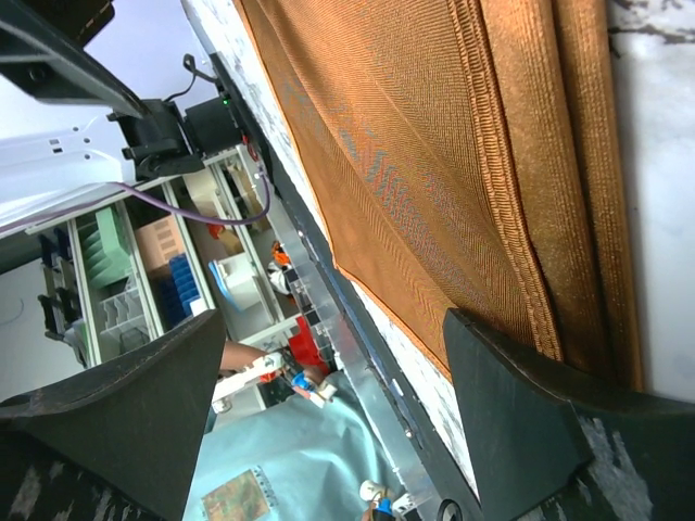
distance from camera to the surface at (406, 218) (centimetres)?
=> 14.7cm
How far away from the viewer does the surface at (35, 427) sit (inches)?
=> 2.4in
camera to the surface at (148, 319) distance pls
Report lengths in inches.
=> 89.4in
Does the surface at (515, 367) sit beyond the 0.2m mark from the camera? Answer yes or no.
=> no
